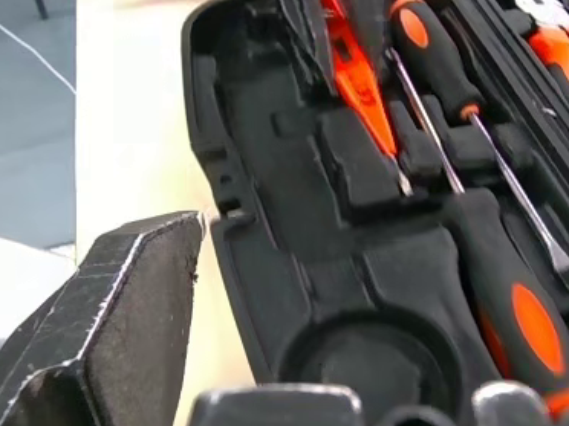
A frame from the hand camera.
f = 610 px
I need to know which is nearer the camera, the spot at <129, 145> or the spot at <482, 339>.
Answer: the spot at <482, 339>
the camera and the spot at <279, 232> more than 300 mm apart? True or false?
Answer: False.
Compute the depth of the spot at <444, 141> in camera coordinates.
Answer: It's roughly 251 mm from the lens.
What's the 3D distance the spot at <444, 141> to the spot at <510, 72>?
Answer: roughly 49 mm
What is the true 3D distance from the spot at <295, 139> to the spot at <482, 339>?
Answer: They're about 120 mm apart.
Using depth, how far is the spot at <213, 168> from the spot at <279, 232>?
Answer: Around 35 mm.
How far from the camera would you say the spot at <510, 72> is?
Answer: The camera is 264 mm from the spot at <510, 72>.
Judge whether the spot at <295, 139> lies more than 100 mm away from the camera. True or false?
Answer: True.
